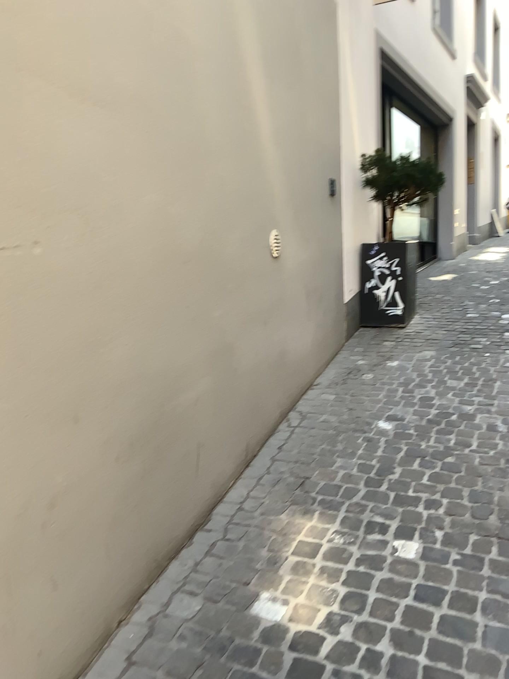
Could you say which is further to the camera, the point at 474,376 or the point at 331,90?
the point at 331,90

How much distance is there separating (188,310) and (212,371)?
33cm

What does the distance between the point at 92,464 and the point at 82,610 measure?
41cm

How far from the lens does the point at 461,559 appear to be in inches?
76.4

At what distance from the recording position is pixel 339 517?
2254 millimetres

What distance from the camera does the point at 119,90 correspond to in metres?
1.77

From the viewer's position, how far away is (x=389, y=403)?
339 centimetres

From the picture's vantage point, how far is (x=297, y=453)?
2828 millimetres

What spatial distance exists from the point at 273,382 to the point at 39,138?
77.1 inches

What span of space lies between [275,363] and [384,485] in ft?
3.20

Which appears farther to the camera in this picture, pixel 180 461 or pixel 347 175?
pixel 347 175

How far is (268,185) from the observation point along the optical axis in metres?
3.05

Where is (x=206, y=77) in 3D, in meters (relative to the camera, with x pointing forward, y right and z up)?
(2.33, -0.20, 1.08)

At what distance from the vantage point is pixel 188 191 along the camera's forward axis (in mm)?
2195

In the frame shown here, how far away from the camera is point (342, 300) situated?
4738mm

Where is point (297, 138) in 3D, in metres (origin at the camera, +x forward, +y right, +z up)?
(3.51, 0.26, 1.24)

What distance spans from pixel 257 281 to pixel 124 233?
46.4 inches

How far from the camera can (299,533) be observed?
7.15 feet

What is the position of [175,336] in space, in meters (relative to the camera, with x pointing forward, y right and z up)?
(2.11, -0.30, 0.00)

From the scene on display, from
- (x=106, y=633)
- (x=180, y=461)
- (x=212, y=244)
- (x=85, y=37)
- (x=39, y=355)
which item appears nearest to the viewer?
(x=39, y=355)

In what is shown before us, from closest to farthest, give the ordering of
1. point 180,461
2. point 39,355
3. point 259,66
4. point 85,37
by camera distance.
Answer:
point 39,355, point 85,37, point 180,461, point 259,66

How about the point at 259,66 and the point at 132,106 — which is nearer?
the point at 132,106

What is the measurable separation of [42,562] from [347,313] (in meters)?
3.79
